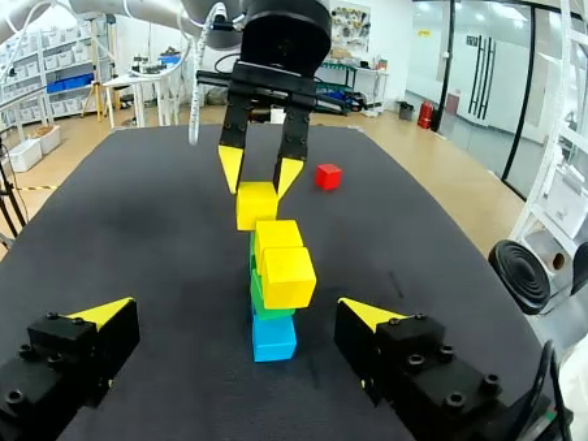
* **distant one of pixel <184, 414>, pixel <237, 242>:** pixel <237, 242>
* **real distance pixel <247, 154> to pixel <237, 242> (mm):** 259
* **front-most of pixel <221, 298>, pixel <132, 219>:** pixel <221, 298>
* **pixel <440, 186> depth (mm):** 2333
* **which nearer pixel <109, 172> vs pixel <247, 154>:** pixel <109, 172>
* **spatial distance pixel <184, 414> to pixel <109, 172> (mm):** 430
